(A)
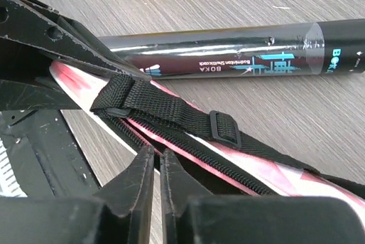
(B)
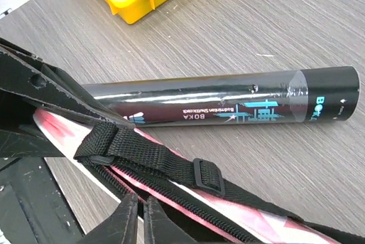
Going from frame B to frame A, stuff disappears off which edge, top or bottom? top
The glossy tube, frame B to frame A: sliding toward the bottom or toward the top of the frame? toward the top
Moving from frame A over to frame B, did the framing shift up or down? up
